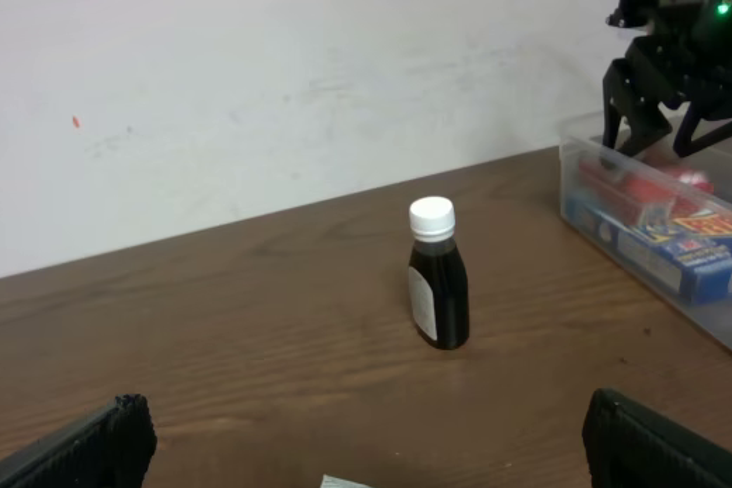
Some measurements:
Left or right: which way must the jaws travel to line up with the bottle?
Should be right.

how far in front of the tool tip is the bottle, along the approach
About 205 mm along the axis.

